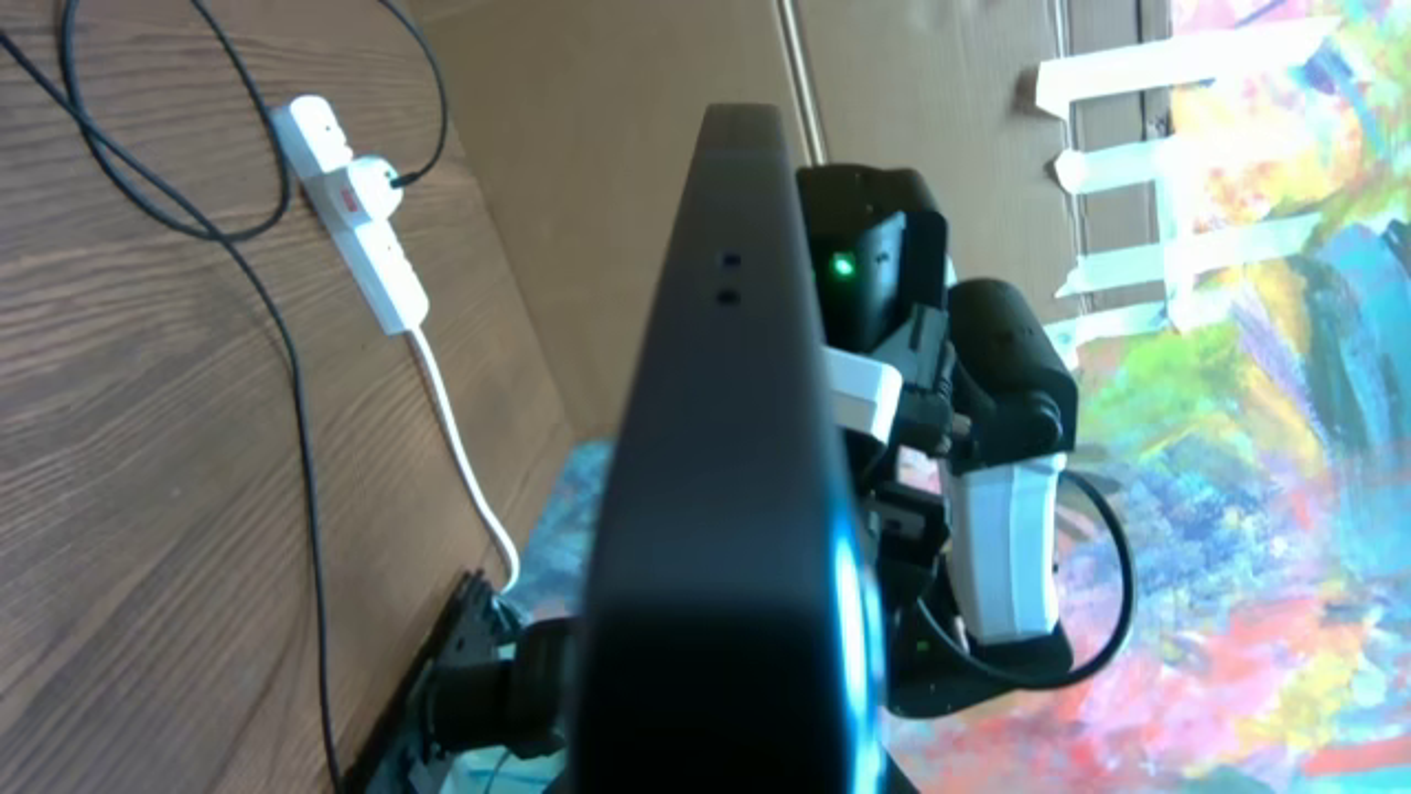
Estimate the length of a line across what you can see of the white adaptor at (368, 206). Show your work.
Real size ≈ 6.8 cm
Endpoints: (329, 228), (400, 189)
Size in the image = √((400 − 329)² + (228 − 189)²) = 81 px
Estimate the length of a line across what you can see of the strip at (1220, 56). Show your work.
Real size ≈ 32.7 cm
Endpoints: (1038, 93), (1325, 35)
Size in the image = √((1325 − 1038)² + (93 − 35)²) = 293 px
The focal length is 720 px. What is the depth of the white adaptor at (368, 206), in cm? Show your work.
Distance = focal length × real size ÷ size in the image = 720 × 6.8 ÷ 81 = 60.4 cm
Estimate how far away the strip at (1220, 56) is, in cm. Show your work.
Distance = focal length × real size ÷ size in the image = 720 × 32.7 ÷ 293 = 80.4 cm
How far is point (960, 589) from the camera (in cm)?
42.3
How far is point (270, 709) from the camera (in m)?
0.44
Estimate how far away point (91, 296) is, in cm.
39.1
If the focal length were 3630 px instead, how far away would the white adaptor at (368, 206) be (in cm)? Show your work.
Distance = focal length × real size ÷ size in the image = 3630 × 6.8 ÷ 81 = 304.7 cm
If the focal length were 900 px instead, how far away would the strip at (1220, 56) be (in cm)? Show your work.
Distance = focal length × real size ÷ size in the image = 900 × 32.7 ÷ 293 = 100.4 cm
